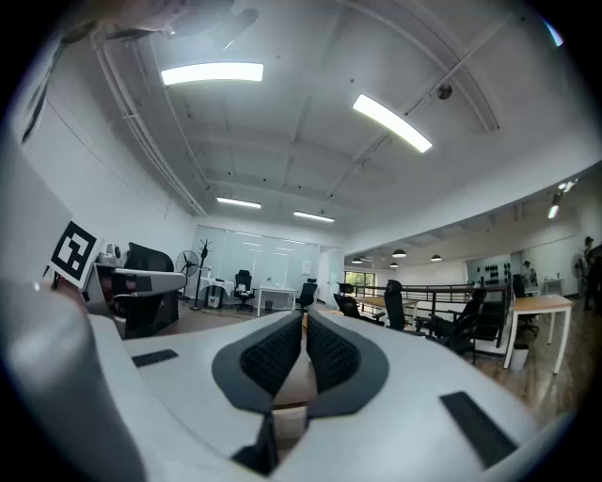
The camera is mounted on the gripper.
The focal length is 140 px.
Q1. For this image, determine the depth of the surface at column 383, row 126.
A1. around 1.93 meters

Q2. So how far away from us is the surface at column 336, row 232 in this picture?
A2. around 5.31 meters

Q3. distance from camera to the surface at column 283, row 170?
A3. around 3.41 meters

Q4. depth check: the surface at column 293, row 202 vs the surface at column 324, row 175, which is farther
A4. the surface at column 293, row 202

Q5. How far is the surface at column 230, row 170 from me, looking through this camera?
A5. around 3.49 meters

